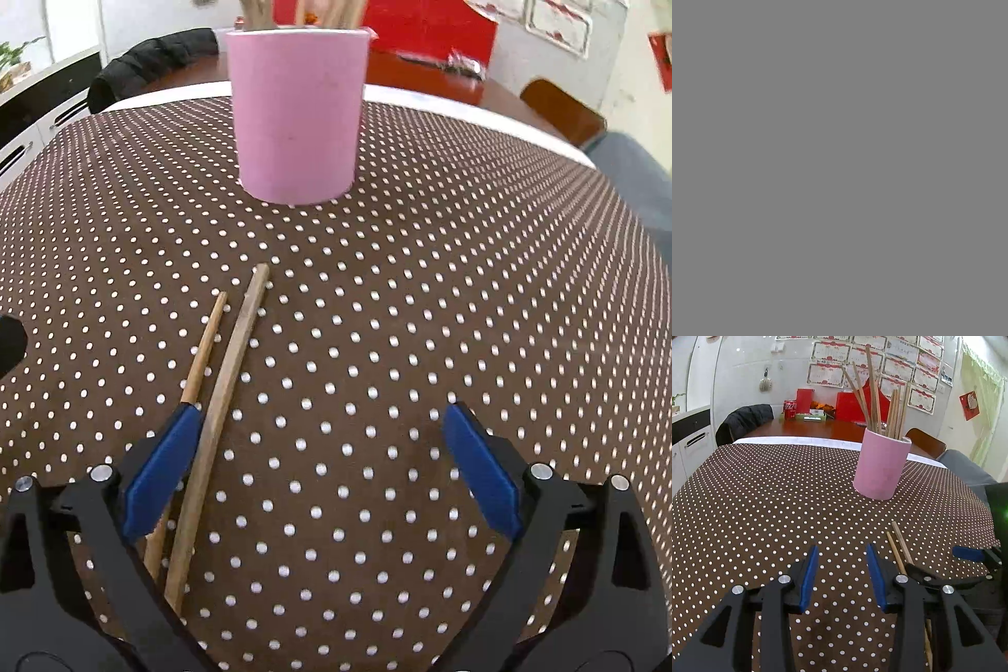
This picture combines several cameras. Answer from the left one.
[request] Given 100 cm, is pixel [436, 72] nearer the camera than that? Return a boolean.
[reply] true
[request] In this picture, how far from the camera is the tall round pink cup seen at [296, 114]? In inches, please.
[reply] 5.3 in
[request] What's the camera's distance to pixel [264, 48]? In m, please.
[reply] 0.101 m
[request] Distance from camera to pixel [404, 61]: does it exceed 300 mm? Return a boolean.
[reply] true
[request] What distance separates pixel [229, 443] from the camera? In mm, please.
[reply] 111 mm
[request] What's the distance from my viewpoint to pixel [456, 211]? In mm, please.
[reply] 195 mm
